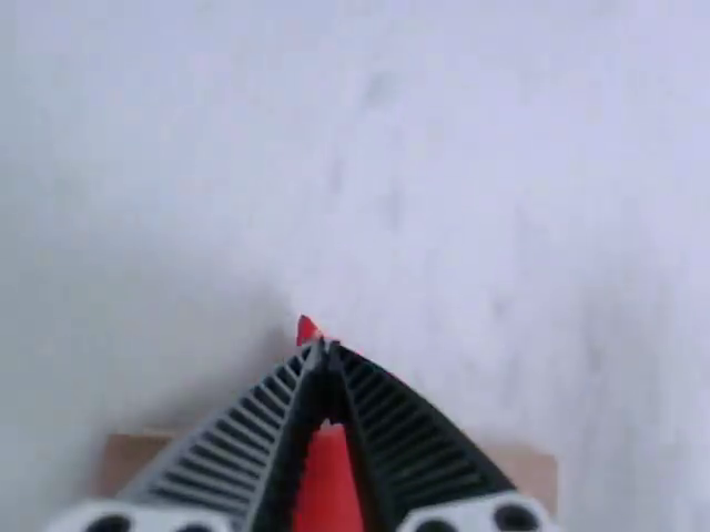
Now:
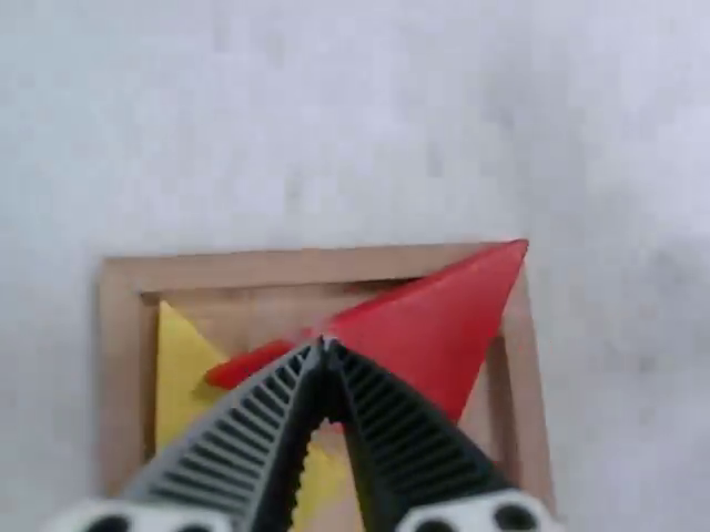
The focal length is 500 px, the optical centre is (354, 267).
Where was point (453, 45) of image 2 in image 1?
[559, 264]
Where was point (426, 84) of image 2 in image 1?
[523, 298]
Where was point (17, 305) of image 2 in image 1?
[29, 446]
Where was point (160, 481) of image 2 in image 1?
on the gripper
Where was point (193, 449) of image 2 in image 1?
on the gripper
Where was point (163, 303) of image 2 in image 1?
hidden
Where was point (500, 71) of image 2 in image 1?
[597, 303]
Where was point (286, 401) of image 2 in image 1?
on the gripper
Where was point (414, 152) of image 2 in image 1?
[492, 368]
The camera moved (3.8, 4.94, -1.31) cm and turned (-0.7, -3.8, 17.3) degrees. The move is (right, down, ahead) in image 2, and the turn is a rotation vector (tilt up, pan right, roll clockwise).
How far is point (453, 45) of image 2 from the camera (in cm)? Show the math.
In image 1: (559, 264)
Lens distortion: small
Without the rotation = (559, 264) rotated by (0.7, 3.8, -17.3) degrees = (587, 190)
Disparity in y = 190 - 45 = 145 px
Pixels from centre = 190 - 267 = -77 px
Depth = (focal length * move down - pixels from centre * move ahead) / disparity = (500 * 4.94 - (-77) * (-1.31)) / 145 = (2470 - 100.87) / 145 = 2369.13 / 145 = 16.3 cm
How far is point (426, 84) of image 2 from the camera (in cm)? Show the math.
In image 1: (523, 298)
Lens distortion: small
Without the rotation = (523, 298) rotated by (0.7, 3.8, -17.3) degrees = (561, 235)
Disparity in y = 235 - 84 = 151 px
Pixels from centre = 235 - 267 = -32 px
Depth = (focal length * move down - pixels from centre * move ahead) / disparity = (500 * 4.94 - (-32) * (-1.31)) / 151 = (2470 - 41.92) / 151 = 2428.08 / 151 = 16.1 cm
